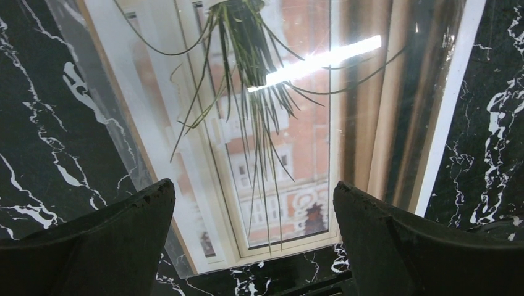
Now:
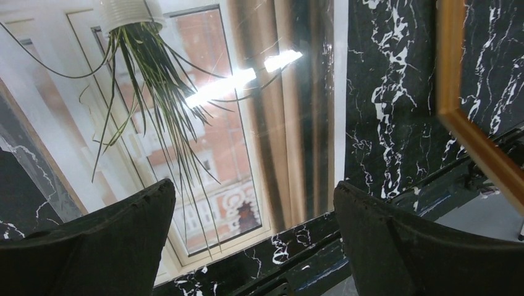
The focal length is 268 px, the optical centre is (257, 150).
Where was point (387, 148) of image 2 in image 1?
[492, 167]
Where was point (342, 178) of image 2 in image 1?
[429, 194]
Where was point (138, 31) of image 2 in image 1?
[238, 8]
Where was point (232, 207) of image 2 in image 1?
[302, 207]
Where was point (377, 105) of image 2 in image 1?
[492, 114]
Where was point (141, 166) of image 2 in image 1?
[219, 153]
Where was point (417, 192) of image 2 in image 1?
[517, 223]
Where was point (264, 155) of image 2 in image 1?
[346, 157]
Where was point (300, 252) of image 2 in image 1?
hidden
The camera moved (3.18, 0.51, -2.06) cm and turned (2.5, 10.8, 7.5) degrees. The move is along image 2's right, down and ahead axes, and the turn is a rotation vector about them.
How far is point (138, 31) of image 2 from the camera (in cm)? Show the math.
Match in image 1: (238, 8)
Lens distortion: small
Without the rotation = (238, 8) rotated by (-2.5, -10.8, -7.5) degrees = (169, 25)
Disparity in x = 169 - 138 = 31 px
Pixels from centre = 169 - 257 = -88 px
Depth = (focal length * move right - pixels from centre * move ahead) / disparity = (268 * 3.18 - (-88) * (-2.06)) / 31 = (852.24 - 181.28) / 31 = 670.96 / 31 = 21.6 cm
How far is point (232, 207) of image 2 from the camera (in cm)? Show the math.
Match in image 1: (302, 207)
Lens distortion: small
Without the rotation = (302, 207) rotated by (-2.5, -10.8, -7.5) degrees = (259, 215)
Disparity in x = 259 - 232 = 27 px
Pixels from centre = 259 - 257 = 2 px
Depth = (focal length * move right - pixels from centre * move ahead) / disparity = (268 * 3.18 - 2 * (-2.06)) / 27 = (852.24 - (-4.12)) / 27 = 856.36 / 27 = 31.7 cm
